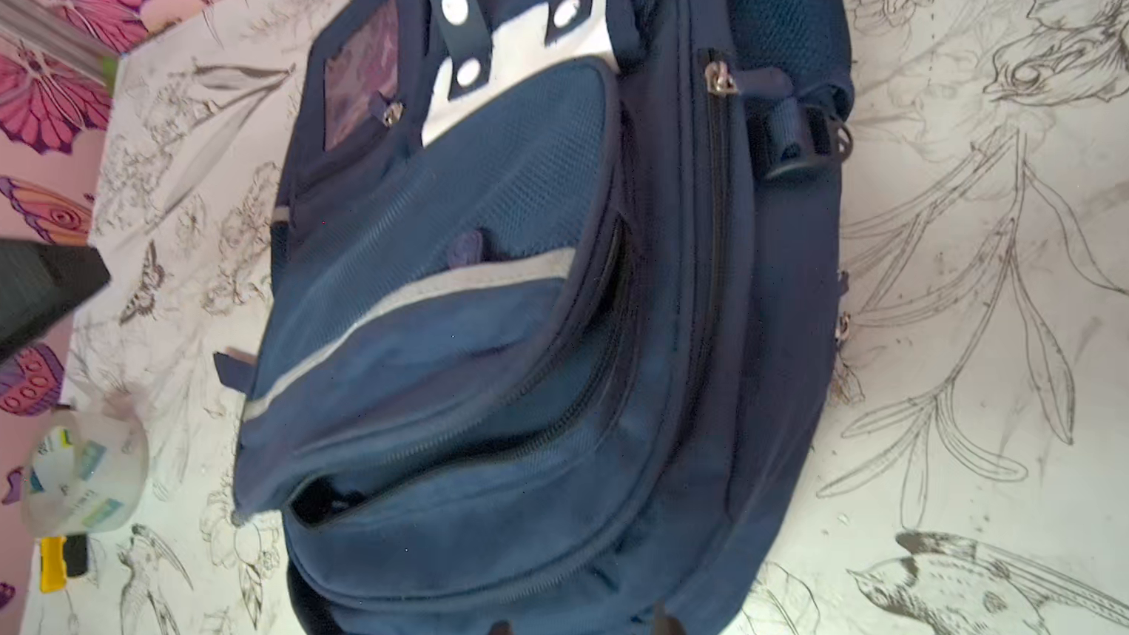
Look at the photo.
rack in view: No.
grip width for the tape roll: 111 millimeters.
